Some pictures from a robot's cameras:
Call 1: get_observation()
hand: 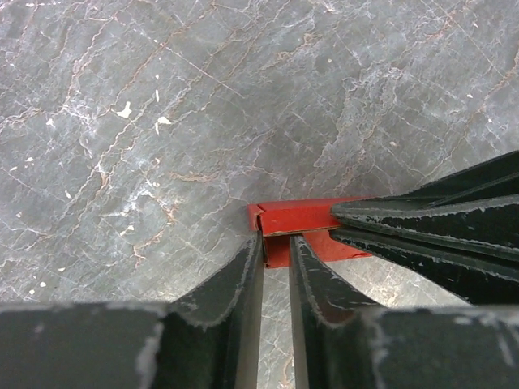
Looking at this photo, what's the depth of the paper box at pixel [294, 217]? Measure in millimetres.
Roughly 145 mm.
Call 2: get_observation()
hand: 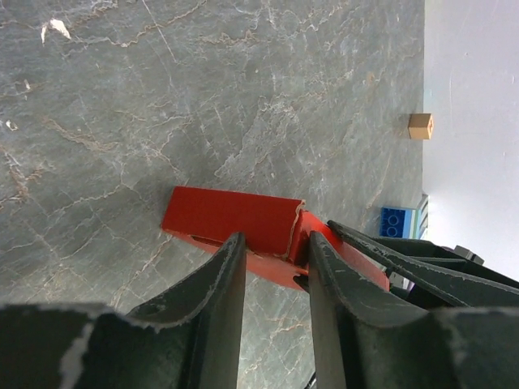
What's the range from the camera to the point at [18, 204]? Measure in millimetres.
I'd say 134 mm.
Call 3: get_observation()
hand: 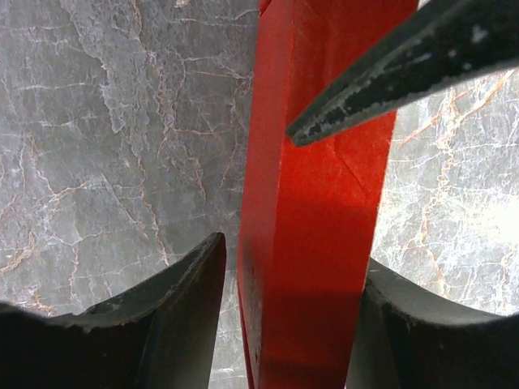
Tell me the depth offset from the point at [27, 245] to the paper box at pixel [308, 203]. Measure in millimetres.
-90 mm, approximately.
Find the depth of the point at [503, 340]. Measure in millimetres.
Roughly 37 mm.
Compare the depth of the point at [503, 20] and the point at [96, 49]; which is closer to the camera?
The closer one is the point at [503, 20].
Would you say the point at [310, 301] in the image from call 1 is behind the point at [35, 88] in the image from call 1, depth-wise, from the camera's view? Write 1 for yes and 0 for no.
0
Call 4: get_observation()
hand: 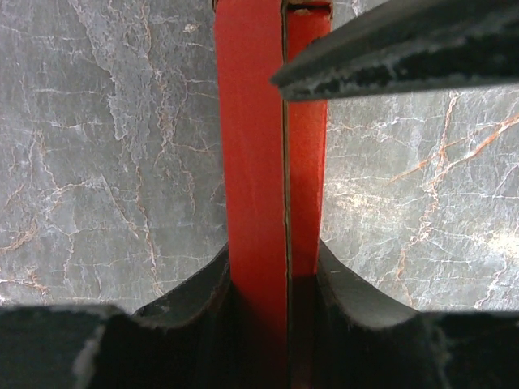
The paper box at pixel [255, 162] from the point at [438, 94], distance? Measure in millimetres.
About 110 mm.
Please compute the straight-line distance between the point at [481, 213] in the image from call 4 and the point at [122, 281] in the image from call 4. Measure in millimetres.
They're about 192 mm apart.
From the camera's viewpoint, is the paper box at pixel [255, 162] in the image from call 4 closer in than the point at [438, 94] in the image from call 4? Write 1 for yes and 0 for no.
1
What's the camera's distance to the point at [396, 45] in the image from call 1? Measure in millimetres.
That's 251 mm.
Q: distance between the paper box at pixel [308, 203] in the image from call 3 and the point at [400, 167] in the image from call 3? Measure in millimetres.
The distance is about 102 mm.
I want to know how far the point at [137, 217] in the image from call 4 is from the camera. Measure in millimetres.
It's 181 mm away.
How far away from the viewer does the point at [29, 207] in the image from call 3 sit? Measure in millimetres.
Depth: 165 mm.
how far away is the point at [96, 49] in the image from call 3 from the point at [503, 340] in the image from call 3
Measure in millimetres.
~161 mm
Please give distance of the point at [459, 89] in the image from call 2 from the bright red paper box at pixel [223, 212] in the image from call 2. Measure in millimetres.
I get 591 mm.
